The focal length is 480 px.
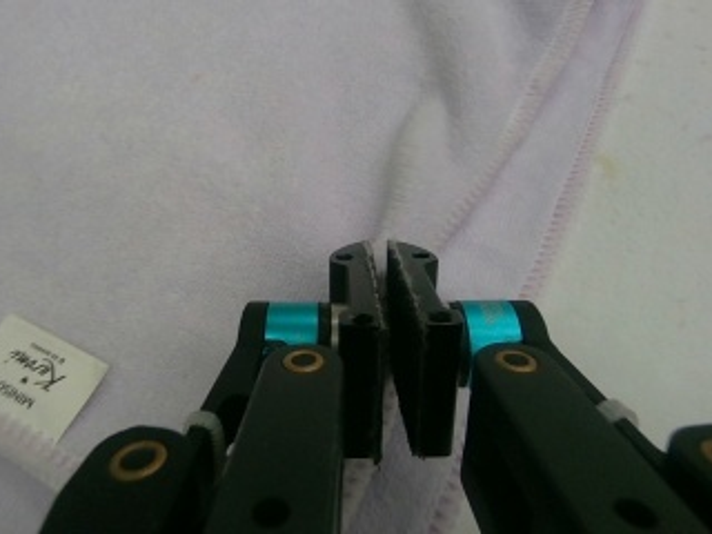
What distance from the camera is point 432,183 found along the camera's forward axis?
0.466ft

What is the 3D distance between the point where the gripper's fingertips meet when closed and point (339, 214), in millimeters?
33

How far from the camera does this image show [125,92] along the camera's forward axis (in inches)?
6.15

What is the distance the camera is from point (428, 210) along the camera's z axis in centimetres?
13.7

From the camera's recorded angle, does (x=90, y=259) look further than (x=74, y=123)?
No

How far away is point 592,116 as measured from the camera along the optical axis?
0.16 meters

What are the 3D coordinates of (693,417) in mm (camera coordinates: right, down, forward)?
(75, 34, 111)

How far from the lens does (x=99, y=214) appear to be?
13.1 cm

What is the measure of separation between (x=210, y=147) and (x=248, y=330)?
83mm

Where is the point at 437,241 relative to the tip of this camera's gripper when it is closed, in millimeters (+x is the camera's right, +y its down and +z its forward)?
(19, -15, 19)

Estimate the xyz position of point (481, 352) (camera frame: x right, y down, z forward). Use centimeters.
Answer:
(1.8, 1.3, 7.2)

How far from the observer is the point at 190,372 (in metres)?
0.11

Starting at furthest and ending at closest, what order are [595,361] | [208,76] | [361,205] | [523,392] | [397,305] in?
[208,76] → [361,205] → [595,361] → [397,305] → [523,392]

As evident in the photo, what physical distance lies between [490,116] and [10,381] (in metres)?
0.15

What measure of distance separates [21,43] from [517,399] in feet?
0.66

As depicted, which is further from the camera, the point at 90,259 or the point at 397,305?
the point at 90,259

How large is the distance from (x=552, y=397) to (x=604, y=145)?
11.7 cm

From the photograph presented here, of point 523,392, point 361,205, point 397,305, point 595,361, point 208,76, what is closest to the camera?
point 523,392

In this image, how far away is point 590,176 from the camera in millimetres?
147

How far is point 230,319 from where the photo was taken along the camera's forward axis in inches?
4.61

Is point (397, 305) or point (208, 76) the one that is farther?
point (208, 76)

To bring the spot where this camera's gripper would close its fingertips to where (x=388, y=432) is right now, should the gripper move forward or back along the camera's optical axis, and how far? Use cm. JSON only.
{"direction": "back", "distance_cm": 2.3}

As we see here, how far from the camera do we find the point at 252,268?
0.12 m

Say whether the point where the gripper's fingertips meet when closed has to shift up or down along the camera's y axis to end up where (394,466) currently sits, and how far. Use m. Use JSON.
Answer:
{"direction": "down", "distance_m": 0.027}

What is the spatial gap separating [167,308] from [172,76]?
88 mm

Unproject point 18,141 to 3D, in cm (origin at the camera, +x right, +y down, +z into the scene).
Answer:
(-10.5, -3.9, 14.3)

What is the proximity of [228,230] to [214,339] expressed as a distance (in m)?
0.03
